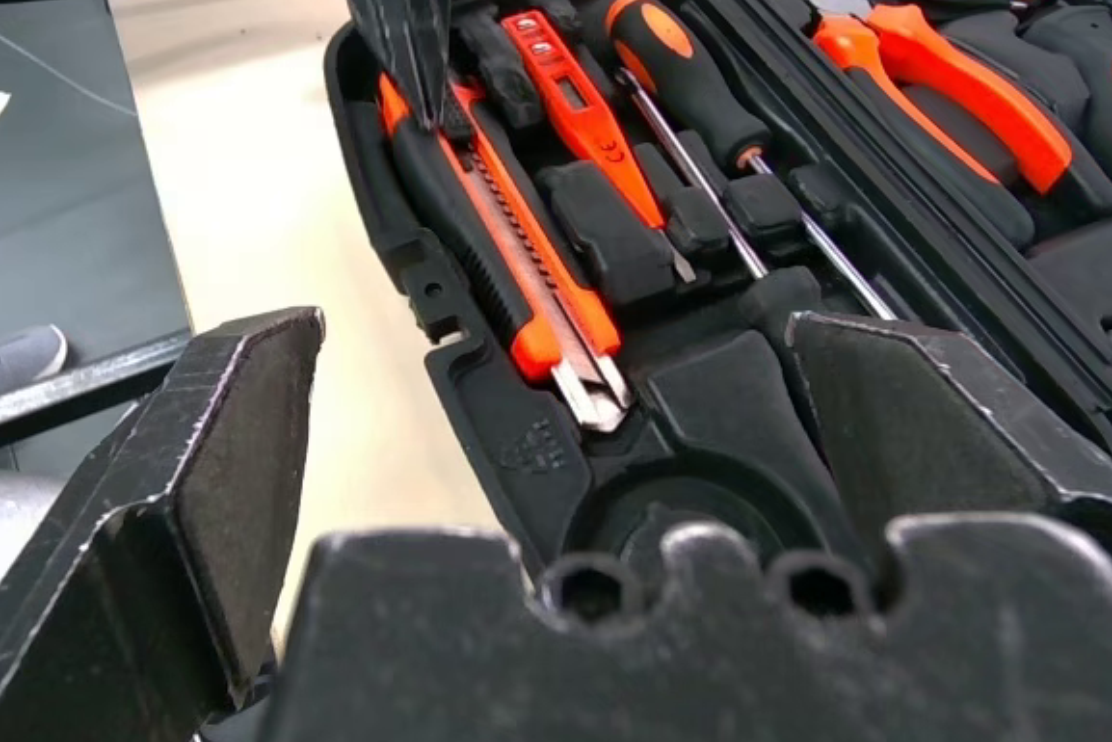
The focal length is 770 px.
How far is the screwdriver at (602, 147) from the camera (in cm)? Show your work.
True span ≈ 1.6 cm
Edge pixels: (582, 159), (623, 135)
Span in pixels = √((623 − 582)² + (159 − 135)²) = 48 px
Depth = focal length × true span / span in pixels = 770 × 1.6 / 48 = 25.7 cm
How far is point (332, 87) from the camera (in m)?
0.243
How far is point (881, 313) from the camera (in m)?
0.208
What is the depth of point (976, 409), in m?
0.066
